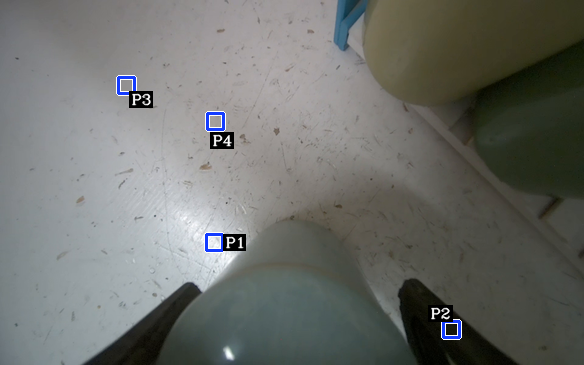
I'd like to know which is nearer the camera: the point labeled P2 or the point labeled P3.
The point labeled P2 is closer to the camera.

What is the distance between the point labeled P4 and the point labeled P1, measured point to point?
Close to 7.9 centimetres.

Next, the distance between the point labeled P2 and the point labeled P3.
About 21.7 centimetres apart.

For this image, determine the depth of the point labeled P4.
I'd estimate 14.4 centimetres.

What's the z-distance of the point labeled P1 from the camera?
I'd say 14.3 centimetres.

